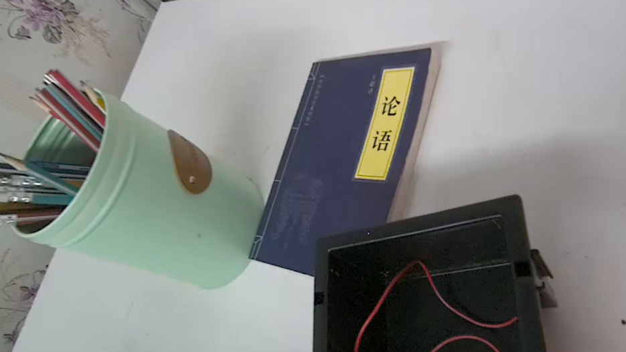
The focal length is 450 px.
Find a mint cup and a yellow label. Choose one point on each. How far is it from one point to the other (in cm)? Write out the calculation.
Mint cup: pixel (162, 213), depth ≈ 31.9 cm
Yellow label: pixel (398, 79), depth ≈ 36.5 cm
Gap across the image ≈ 19.9 cm
Depth gap = 36.5 - 31.9 = 4.6 cm
Distance = √(gap across the image² + depth gap²) = √(19.9² + 4.6²) = 20.4 cm
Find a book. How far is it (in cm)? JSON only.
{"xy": [340, 188], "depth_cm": 36.2}
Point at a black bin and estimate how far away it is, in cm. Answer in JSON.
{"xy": [473, 240], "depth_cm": 24.8}
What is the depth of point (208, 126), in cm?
49.1
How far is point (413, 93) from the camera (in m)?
0.35
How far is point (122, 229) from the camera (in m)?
0.30
